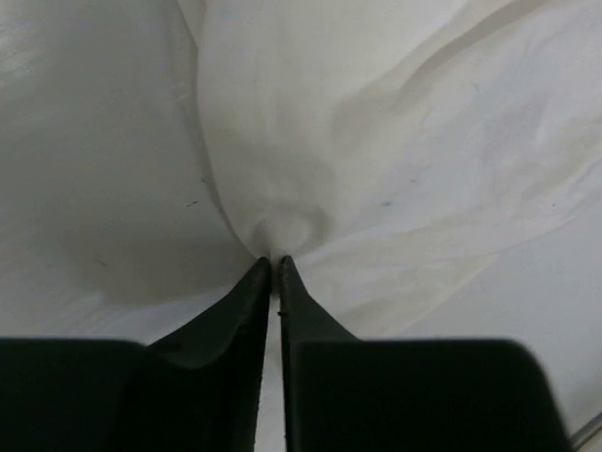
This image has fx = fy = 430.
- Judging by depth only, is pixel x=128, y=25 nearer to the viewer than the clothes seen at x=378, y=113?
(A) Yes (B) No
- (A)
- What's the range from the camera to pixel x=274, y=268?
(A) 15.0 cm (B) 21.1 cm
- (A)
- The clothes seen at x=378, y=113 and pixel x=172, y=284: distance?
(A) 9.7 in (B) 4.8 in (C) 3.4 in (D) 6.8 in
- (C)
